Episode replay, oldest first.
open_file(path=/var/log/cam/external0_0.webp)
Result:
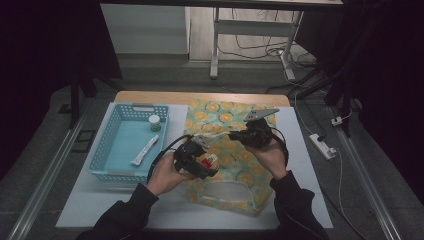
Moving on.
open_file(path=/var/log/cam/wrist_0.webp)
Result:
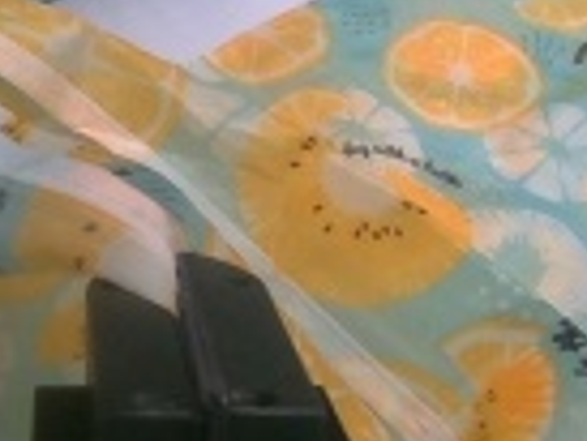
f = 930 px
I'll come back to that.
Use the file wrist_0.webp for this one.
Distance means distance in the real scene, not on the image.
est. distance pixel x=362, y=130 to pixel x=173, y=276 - 8.2 in.
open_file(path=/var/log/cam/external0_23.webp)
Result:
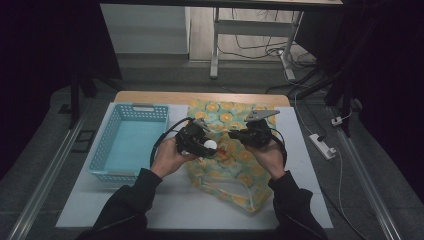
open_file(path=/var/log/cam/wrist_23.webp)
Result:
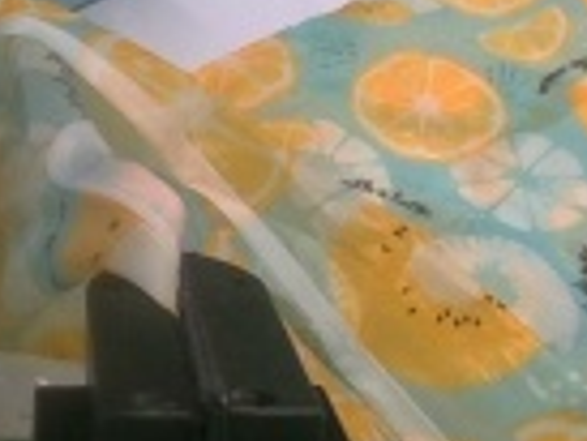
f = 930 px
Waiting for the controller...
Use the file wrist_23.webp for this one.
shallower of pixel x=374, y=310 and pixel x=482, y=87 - Pixel x=374, y=310.
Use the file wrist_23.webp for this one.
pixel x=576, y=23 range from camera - 14.7 in.
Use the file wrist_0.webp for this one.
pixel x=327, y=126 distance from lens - 12.6 in.
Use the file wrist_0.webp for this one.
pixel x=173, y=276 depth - 4.6 in.
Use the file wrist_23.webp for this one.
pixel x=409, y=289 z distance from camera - 8.2 in.
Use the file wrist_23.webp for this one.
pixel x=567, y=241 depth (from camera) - 12.1 in.
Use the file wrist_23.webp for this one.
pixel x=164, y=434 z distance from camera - 3.1 in.
